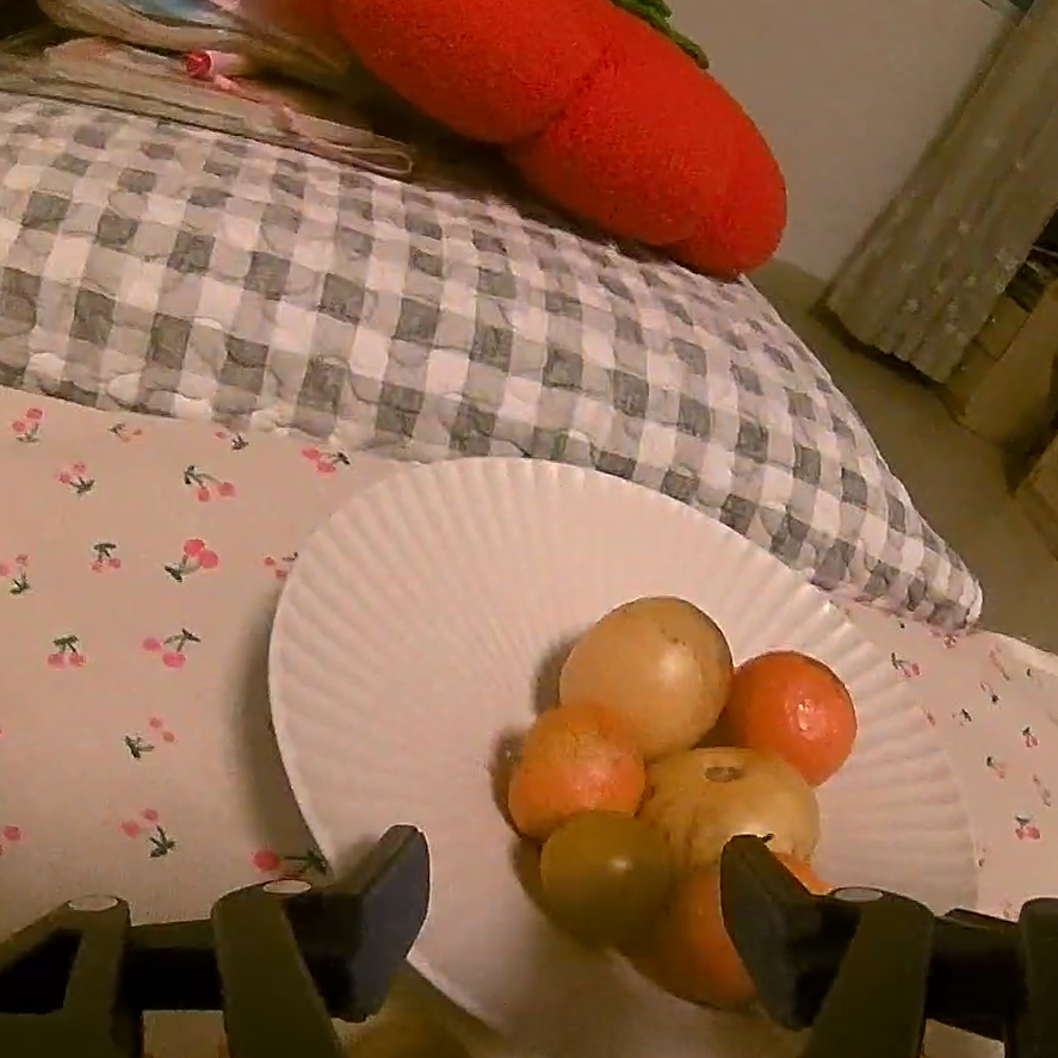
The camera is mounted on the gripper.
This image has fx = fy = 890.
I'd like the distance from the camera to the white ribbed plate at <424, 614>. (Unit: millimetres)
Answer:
244 millimetres
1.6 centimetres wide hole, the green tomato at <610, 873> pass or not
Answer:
no
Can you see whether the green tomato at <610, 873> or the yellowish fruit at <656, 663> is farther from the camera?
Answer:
the yellowish fruit
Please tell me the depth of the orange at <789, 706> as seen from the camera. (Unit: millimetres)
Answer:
251 millimetres
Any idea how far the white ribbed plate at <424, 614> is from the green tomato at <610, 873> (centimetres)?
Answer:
9.2 centimetres
